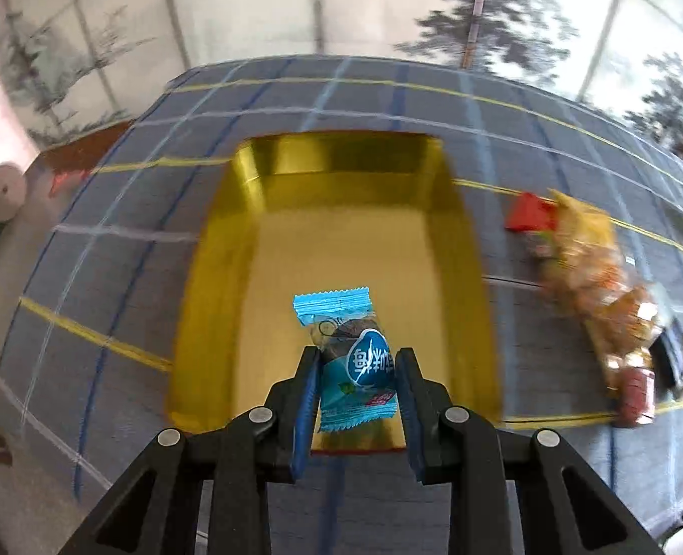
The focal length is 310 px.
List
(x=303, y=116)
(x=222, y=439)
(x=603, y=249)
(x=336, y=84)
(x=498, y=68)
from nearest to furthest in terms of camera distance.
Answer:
(x=222, y=439)
(x=603, y=249)
(x=303, y=116)
(x=336, y=84)
(x=498, y=68)

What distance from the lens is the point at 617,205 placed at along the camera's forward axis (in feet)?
0.866

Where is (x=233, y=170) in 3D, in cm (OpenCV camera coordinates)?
(-9.1, -8.9, 23.6)

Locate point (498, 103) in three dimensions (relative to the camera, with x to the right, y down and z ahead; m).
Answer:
(0.234, -0.264, 0.370)

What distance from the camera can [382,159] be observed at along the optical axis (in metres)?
0.256

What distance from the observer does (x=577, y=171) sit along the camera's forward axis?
0.959 ft

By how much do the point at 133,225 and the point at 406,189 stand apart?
0.275 metres

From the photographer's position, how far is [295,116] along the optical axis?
0.344 m

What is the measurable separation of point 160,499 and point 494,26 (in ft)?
3.629

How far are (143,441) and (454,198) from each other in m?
0.278

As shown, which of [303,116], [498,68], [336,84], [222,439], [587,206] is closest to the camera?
[222,439]

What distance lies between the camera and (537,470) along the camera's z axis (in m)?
0.052

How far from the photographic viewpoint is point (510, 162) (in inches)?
11.61

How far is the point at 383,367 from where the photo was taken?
0.108 meters

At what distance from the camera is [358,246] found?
239mm

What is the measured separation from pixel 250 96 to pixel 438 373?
1.418ft

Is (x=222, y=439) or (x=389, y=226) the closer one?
(x=222, y=439)

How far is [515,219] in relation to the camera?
245mm

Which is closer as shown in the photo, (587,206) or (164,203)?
(587,206)

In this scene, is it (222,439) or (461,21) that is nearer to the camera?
(222,439)

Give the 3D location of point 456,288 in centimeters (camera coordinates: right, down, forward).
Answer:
(7.7, 0.8, 19.8)

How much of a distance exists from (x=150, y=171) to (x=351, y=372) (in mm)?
354

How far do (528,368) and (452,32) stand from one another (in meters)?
0.971
